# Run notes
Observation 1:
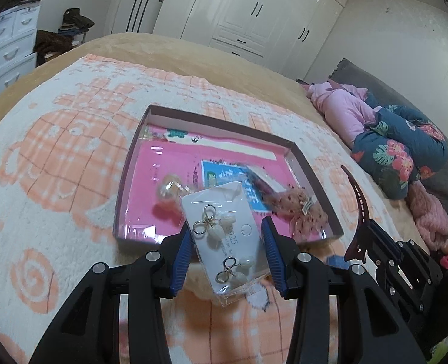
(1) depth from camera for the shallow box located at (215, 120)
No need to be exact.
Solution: 315 millimeters
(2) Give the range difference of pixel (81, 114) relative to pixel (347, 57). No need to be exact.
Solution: -1395 millimeters
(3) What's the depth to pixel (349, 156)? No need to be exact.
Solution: 614 millimeters
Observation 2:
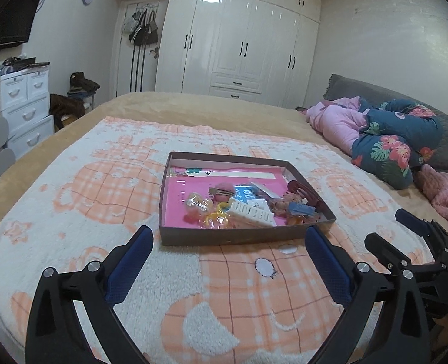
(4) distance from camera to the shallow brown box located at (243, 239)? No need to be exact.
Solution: 258 millimeters
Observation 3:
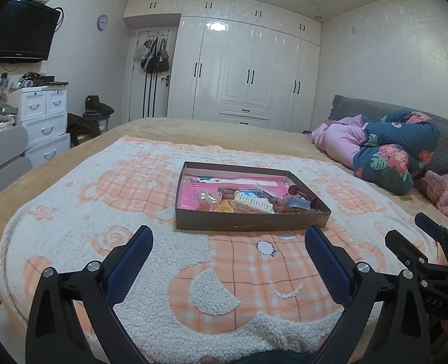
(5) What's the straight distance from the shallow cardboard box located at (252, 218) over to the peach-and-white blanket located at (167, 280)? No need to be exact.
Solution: 166 millimeters
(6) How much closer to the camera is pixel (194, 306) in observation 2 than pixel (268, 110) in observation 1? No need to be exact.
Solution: 383 millimeters
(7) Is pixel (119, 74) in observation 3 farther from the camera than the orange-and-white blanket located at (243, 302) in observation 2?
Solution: Yes
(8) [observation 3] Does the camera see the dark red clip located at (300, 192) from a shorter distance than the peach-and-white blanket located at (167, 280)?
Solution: No
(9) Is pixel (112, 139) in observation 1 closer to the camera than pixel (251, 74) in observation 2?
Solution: Yes
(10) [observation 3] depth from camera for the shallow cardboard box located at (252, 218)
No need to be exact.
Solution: 299 millimeters
